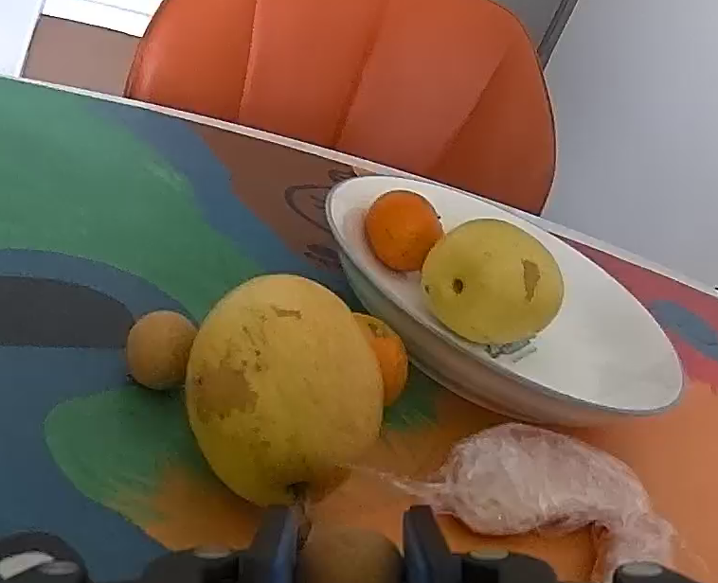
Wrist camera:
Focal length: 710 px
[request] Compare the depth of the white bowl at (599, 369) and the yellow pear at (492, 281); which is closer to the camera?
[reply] That's the yellow pear.
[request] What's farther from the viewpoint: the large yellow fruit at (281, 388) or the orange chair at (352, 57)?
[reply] The orange chair is further.
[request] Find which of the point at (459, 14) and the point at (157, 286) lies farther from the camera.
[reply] The point at (459, 14).
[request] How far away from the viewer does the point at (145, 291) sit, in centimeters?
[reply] Close to 28.7cm.
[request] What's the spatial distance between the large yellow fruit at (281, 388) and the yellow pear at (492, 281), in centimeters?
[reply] I get 14.9cm.
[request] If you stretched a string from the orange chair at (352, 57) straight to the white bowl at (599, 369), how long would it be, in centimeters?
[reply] They're about 52.7cm apart.
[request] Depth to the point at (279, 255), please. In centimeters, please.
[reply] About 36.0cm from the camera.
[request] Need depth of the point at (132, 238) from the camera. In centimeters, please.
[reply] 31.9cm or so.
